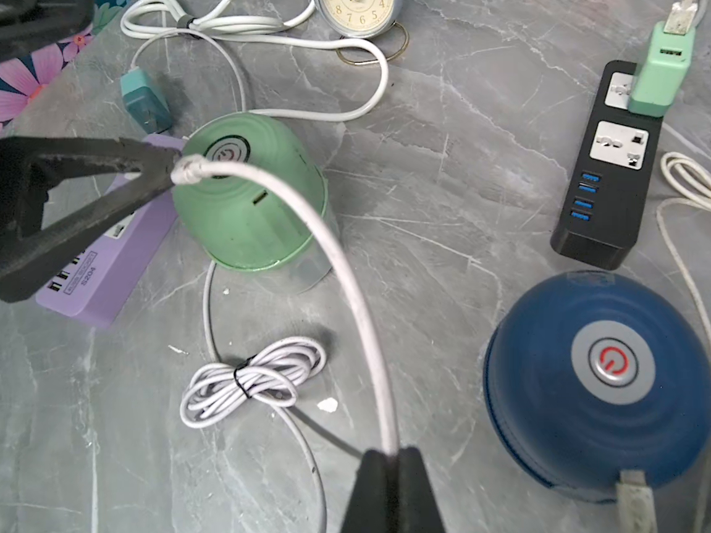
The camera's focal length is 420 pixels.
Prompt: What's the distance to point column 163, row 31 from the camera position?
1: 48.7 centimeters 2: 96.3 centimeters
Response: 1: 48.7 centimeters

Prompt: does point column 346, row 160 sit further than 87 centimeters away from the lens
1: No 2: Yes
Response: 1: No

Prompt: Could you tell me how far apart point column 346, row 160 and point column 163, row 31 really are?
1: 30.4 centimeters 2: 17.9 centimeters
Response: 1: 30.4 centimeters

